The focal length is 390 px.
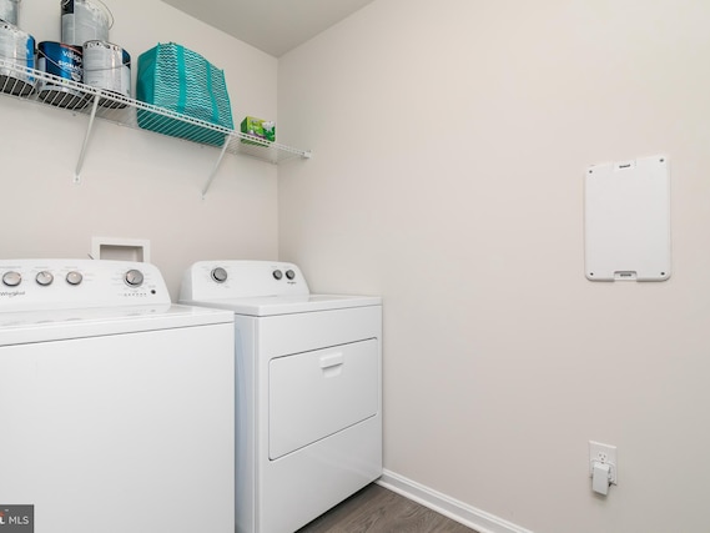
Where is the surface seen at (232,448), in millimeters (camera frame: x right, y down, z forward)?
(-407, 604, 1287)

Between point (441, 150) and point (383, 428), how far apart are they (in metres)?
1.27

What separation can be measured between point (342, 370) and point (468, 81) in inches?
50.0

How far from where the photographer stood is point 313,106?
216 centimetres

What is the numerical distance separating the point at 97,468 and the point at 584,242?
156 cm

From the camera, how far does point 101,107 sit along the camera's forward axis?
1.57m

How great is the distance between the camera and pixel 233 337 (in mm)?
1317

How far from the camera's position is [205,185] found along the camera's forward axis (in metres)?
2.01

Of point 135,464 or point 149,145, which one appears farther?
point 149,145

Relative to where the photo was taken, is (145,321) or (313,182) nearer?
(145,321)

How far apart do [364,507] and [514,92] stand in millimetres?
1743

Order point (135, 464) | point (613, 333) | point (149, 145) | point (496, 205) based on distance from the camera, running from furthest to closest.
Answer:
point (149, 145)
point (496, 205)
point (613, 333)
point (135, 464)

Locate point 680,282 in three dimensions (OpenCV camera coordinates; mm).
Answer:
(935, 46, 1144)

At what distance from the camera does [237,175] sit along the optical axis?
7.10ft

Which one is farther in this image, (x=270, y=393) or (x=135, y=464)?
(x=270, y=393)

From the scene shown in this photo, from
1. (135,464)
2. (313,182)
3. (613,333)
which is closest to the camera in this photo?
(135,464)

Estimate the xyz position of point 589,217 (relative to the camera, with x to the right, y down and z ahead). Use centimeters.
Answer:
(76, -16, 128)

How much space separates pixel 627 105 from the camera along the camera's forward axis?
1.22 m

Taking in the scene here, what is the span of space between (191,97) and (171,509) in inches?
60.3

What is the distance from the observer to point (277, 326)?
1370 millimetres

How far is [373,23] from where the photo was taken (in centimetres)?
188

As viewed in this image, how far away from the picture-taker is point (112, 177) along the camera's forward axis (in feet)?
5.54

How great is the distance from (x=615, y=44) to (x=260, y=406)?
5.37 ft
